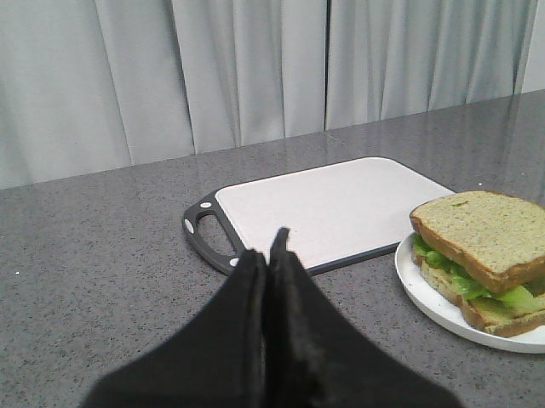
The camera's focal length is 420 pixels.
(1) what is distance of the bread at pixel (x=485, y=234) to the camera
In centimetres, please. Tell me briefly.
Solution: The z-distance from the camera to the bread at pixel (x=485, y=234) is 37.8 cm.
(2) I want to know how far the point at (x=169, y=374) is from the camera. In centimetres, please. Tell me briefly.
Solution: Along the camera's viewing axis, the point at (x=169, y=374) is 6.0 cm out.
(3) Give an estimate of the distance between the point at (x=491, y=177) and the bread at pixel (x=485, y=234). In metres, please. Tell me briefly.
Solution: From the point at (x=491, y=177) to the bread at pixel (x=485, y=234) it is 0.294 m.
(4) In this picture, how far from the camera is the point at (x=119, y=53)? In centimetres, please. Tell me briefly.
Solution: Measured from the camera, the point at (x=119, y=53) is 66.9 cm away.
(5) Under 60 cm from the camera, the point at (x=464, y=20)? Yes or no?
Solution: No
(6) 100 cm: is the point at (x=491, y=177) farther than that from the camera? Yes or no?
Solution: No
